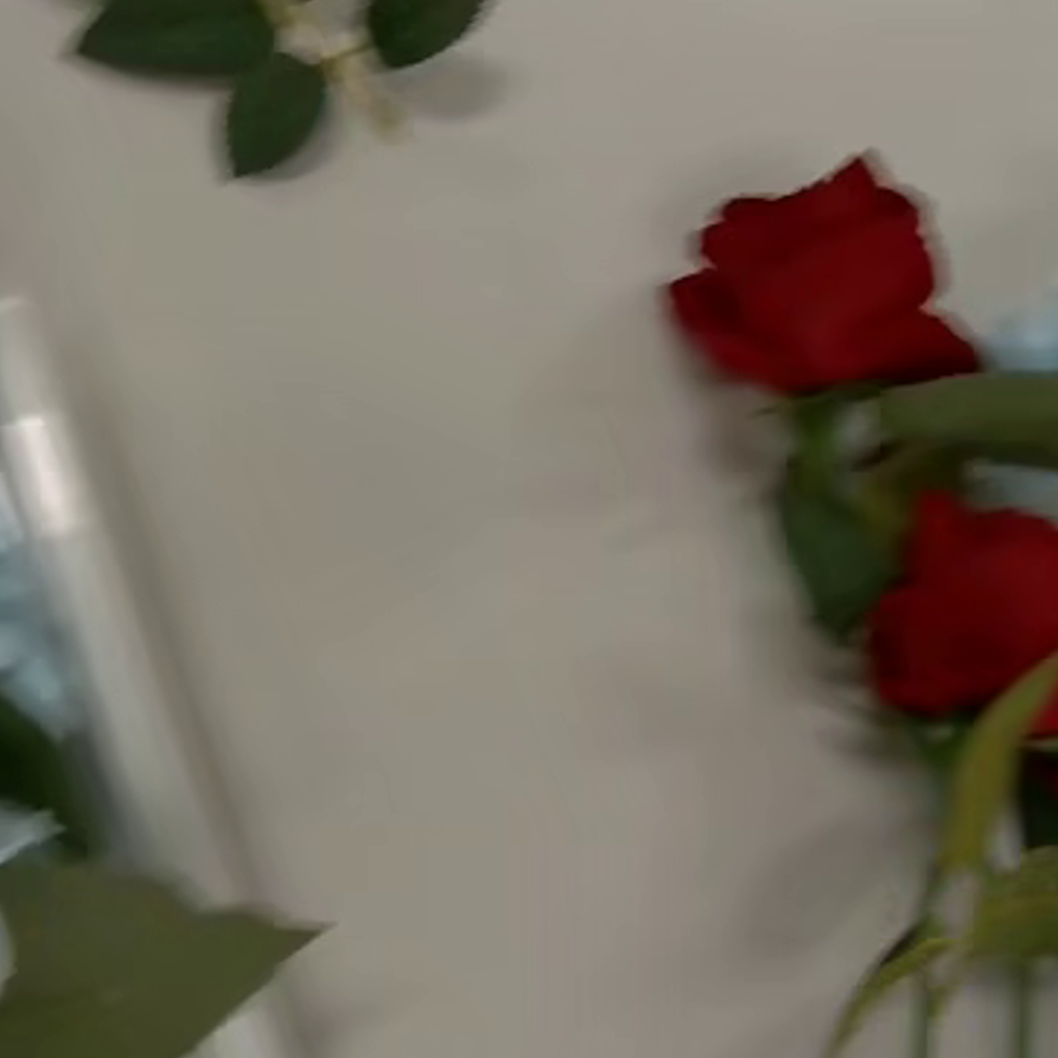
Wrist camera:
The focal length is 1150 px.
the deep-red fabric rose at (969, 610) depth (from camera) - 31.8 cm
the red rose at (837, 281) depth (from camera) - 32.3 cm
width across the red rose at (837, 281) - 7.3 cm
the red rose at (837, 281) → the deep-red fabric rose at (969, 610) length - 10.0 cm
